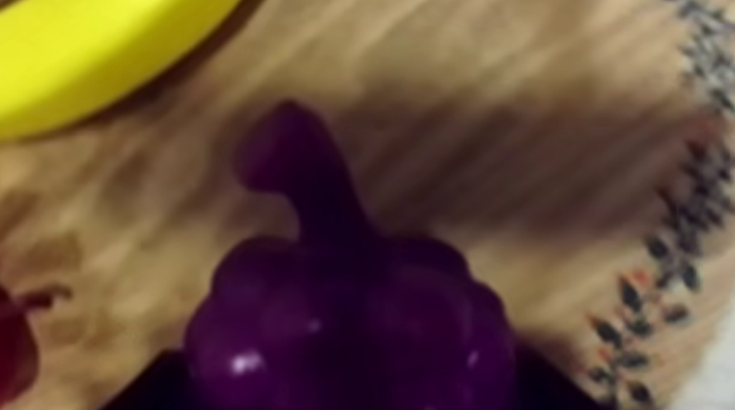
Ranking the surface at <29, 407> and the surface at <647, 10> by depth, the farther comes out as the surface at <29, 407>.
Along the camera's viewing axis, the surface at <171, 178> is 173mm out.
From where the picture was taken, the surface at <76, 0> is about 127mm away.
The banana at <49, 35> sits 129mm from the camera.
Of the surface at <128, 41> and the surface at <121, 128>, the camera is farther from the surface at <121, 128>.
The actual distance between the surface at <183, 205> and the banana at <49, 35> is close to 63mm.
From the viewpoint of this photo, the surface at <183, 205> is 174mm away.
